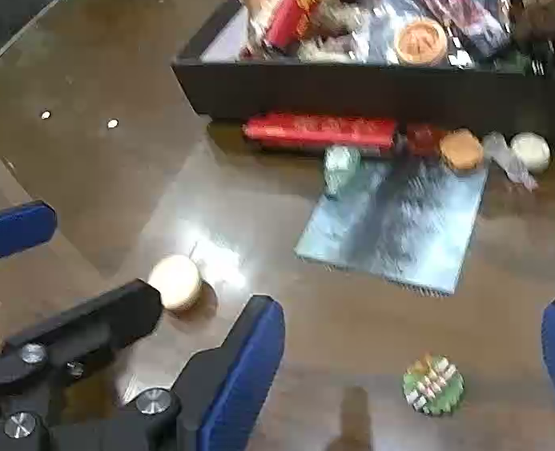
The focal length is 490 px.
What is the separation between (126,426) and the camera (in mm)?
80

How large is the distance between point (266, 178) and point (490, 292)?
123 mm

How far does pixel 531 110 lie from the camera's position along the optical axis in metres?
0.190

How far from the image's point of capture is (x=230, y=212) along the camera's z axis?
0.241 meters

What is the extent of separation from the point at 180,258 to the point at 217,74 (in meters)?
0.097

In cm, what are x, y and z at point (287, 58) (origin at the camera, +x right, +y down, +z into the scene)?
(0.3, -7.8, 22.4)

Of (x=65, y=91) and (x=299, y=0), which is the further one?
(x=65, y=91)

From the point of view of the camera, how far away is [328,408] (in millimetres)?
172

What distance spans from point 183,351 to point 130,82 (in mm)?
220

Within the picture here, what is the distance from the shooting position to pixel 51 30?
1.547 feet

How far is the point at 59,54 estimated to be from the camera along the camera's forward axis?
421mm

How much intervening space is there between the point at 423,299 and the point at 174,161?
0.160 meters

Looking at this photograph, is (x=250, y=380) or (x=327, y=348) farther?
(x=327, y=348)

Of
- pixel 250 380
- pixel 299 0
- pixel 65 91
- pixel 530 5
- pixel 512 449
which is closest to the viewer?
pixel 250 380

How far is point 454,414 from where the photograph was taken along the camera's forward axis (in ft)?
0.511

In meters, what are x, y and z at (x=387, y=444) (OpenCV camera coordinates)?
(0.034, 0.077, 0.158)

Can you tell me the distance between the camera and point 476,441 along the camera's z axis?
0.484ft

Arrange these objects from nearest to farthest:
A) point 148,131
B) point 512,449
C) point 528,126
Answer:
point 512,449 → point 528,126 → point 148,131

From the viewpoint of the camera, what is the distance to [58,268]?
0.256m

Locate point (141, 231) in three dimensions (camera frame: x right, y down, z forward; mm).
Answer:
(-72, 4, 252)

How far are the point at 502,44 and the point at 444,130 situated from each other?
0.052m

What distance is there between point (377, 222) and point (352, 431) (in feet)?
0.300

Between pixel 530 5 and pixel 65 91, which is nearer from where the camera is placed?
pixel 530 5
